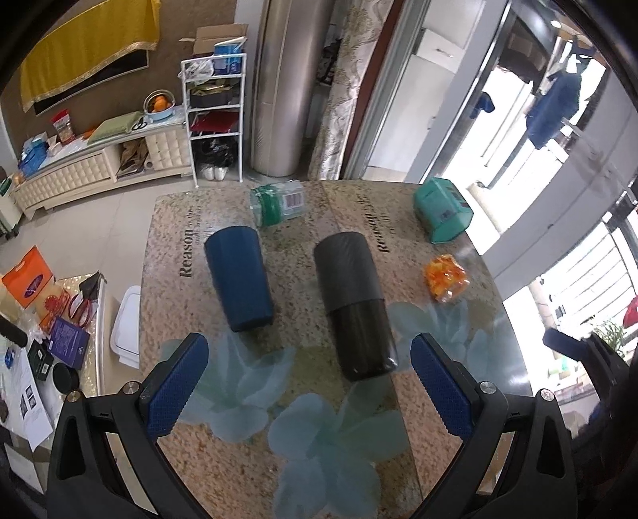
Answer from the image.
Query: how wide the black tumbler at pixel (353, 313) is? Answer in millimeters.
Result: 70 mm
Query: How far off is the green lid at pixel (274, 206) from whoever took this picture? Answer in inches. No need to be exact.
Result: 14 in
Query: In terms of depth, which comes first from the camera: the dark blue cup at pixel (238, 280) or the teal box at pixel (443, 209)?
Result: the dark blue cup
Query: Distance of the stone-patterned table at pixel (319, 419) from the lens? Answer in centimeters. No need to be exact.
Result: 25 cm
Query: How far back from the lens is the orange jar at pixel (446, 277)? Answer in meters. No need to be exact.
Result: 0.34 m
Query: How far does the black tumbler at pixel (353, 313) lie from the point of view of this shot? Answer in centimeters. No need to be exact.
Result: 27 cm
